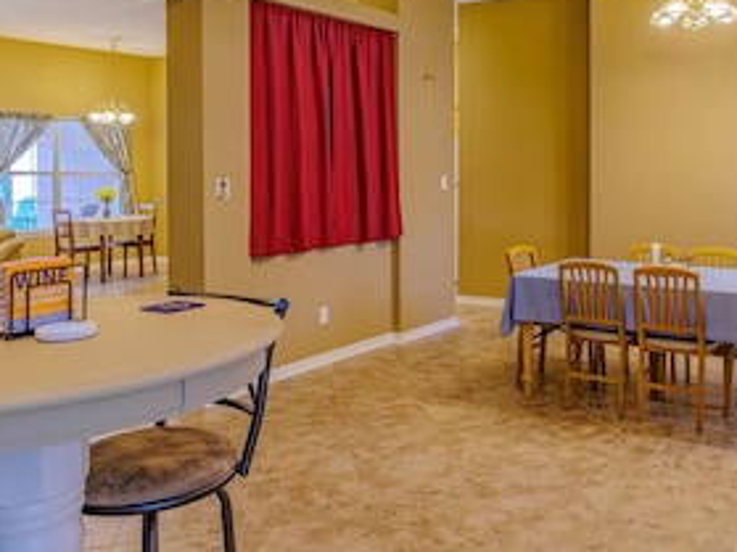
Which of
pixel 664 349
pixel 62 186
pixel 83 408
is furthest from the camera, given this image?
pixel 62 186

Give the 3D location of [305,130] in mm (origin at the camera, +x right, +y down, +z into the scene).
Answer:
(-403, -995, 5203)

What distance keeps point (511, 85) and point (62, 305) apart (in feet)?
18.3

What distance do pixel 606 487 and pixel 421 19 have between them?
3.97 metres

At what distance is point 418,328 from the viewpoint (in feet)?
20.5

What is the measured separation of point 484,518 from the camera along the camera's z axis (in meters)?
3.09

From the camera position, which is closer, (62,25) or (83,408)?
(83,408)

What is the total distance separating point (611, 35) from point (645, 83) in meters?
0.49

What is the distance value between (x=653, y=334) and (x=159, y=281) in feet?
22.5

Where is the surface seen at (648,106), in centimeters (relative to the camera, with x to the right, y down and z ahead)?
(217, -131, 555)

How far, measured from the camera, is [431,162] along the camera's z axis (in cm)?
623

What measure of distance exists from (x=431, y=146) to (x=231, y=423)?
2.81m

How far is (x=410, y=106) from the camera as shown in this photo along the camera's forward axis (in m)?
5.95

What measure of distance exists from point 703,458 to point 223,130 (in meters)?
3.20

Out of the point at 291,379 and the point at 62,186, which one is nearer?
the point at 291,379

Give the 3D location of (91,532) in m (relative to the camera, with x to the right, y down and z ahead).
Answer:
(-1.01, 0.93, 3.30)

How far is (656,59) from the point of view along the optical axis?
5.46 m

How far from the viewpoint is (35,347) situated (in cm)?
170

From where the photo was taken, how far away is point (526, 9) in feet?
21.7

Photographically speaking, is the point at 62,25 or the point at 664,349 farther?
the point at 62,25

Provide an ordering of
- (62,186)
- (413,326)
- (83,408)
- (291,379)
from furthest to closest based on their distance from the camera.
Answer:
(62,186), (413,326), (291,379), (83,408)

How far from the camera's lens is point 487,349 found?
5.71 metres

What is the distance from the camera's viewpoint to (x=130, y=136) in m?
11.2
